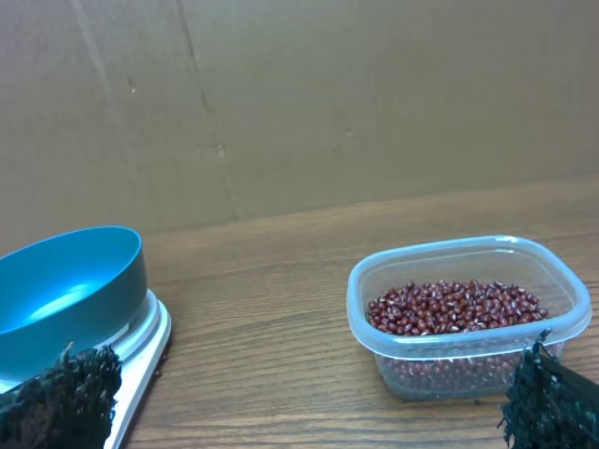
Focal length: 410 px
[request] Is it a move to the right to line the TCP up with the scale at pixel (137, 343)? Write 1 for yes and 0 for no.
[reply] 0
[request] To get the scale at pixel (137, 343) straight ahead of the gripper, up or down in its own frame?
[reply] down
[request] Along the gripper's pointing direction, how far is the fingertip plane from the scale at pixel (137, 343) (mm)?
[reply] ~203 millimeters
